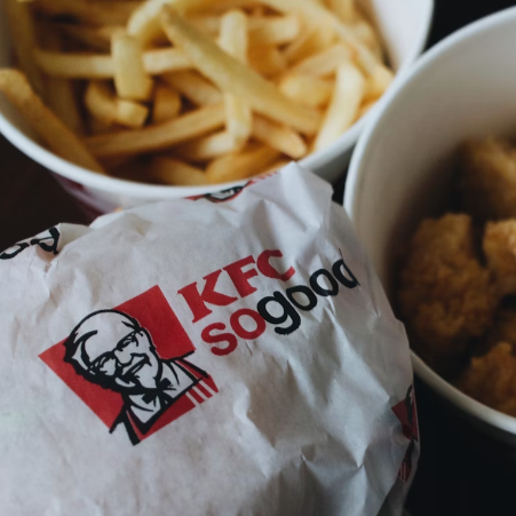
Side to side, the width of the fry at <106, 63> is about 0.7 cm.
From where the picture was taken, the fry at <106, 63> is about 31.7 cm away.
